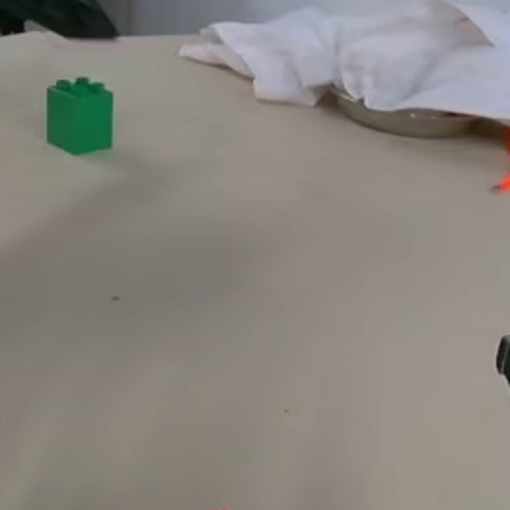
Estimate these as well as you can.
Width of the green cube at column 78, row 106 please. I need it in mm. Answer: 44 millimetres.
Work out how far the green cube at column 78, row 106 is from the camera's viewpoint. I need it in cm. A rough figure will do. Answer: 49 centimetres.
